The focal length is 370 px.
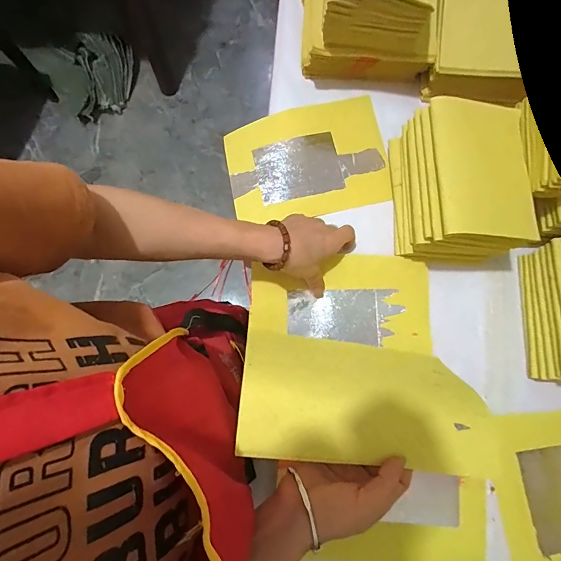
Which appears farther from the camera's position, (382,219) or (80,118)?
(80,118)

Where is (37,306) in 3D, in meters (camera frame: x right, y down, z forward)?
(-0.131, 0.014, 0.196)

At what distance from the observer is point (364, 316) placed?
468mm

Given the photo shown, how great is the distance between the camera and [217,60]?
5.179 feet

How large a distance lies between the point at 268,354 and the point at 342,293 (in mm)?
147

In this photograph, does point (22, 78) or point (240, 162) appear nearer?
point (240, 162)

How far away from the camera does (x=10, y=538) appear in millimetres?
143

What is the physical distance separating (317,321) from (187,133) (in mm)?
1314

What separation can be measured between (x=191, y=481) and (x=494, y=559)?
0.410 m

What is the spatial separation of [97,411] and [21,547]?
2.18 inches

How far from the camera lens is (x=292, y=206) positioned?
492 millimetres

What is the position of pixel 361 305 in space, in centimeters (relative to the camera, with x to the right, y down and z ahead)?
(10.5, 3.2, 47.0)

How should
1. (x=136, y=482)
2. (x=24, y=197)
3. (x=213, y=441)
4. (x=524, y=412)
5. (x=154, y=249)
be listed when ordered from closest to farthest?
1. (x=136, y=482)
2. (x=24, y=197)
3. (x=213, y=441)
4. (x=154, y=249)
5. (x=524, y=412)

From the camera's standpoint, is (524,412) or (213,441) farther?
(524,412)

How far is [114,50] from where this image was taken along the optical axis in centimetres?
141.0

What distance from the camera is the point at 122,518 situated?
18.5 centimetres

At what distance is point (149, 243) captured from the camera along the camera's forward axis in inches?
13.87

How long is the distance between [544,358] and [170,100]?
1.600m

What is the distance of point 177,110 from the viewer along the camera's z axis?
153.5 centimetres

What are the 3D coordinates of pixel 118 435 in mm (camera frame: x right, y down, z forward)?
(-84, 80, 190)

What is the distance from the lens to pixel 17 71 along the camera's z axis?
1.463 m

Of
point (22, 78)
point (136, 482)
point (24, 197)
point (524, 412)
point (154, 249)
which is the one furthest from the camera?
point (22, 78)

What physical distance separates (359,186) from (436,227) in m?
0.141
